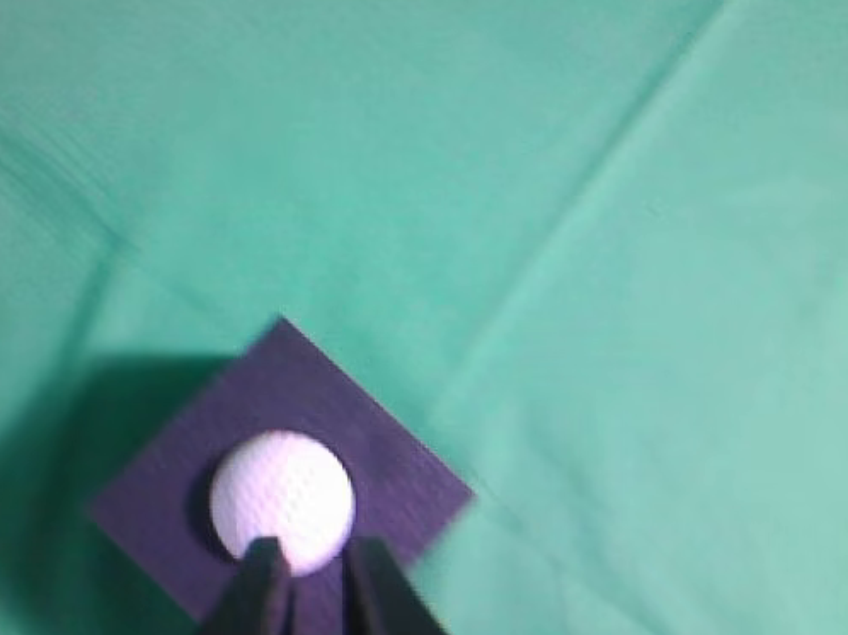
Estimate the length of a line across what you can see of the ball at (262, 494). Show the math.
True size ≈ 4.1 cm
Edge pixels: (213, 480), (352, 521)
Size in pixels = √((352 − 213)² + (521 − 480)²) = 145 px
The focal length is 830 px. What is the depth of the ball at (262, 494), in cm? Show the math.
Depth = focal length × true size / size in pixels = 830 × 4.1 / 145 = 23.5 cm
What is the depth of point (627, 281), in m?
0.340
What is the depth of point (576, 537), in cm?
32.4
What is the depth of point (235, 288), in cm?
33.5
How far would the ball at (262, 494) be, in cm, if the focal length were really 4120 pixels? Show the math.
Depth = focal length × true size / size in pixels = 4120 × 4.1 / 145 = 116.5 cm
